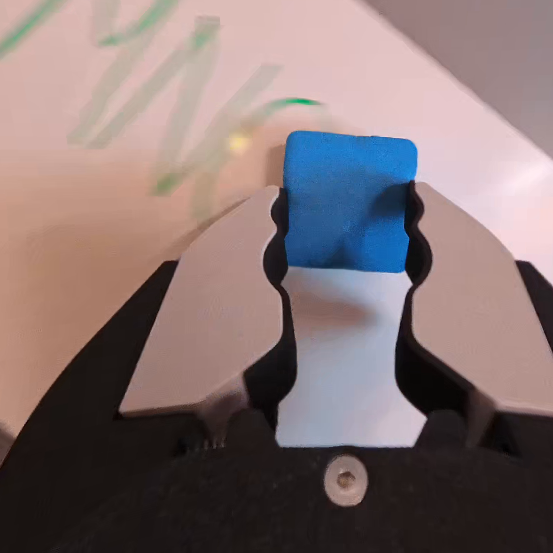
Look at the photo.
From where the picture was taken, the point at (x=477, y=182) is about 14.4 cm away.
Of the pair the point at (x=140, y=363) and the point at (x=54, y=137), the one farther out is the point at (x=54, y=137).
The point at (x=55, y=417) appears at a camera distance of 7.2 cm.
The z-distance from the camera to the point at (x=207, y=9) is 15.1 cm.
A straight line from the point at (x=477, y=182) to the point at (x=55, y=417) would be 15.2 cm long.
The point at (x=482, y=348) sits 6.8 cm from the camera.
